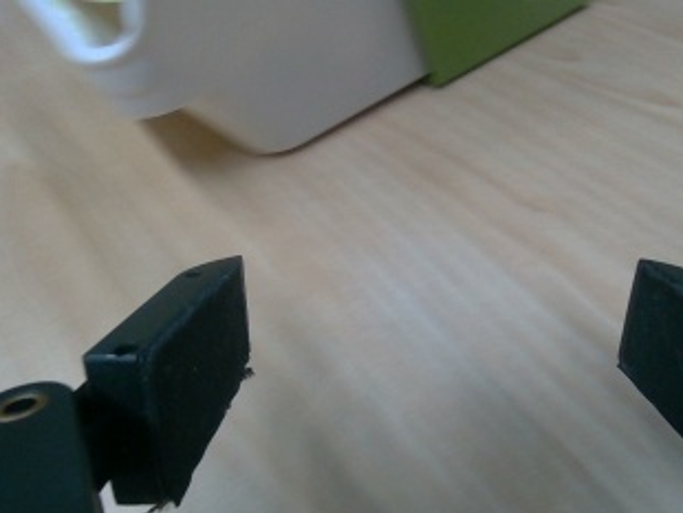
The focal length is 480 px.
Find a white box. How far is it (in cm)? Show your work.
Position in the image: (285, 75)
Edge pixels: (89, 77), (421, 77)
Span in the image = 421 - 89 = 332 px
Actual span: about 12.1 cm
Depth = focal length * actual span / span in the image = 480 * 12.1 / 332 = 17.5 cm
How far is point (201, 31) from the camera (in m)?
0.14
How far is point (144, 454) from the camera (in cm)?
6.5
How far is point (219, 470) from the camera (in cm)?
11.5
